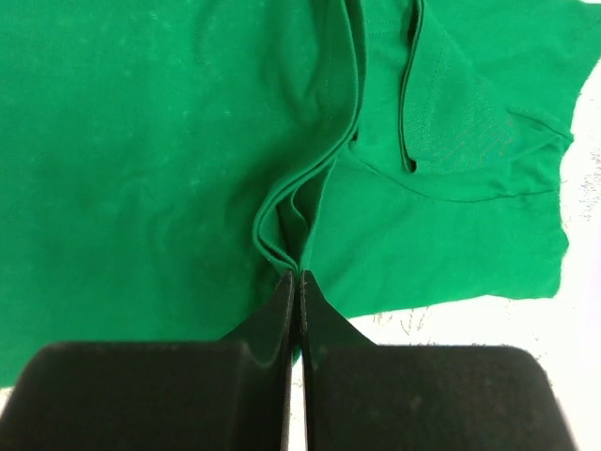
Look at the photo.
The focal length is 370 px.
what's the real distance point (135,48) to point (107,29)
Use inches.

0.5in

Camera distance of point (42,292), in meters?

0.155m

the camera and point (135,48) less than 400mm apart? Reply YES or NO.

YES

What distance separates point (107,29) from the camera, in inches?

6.0in

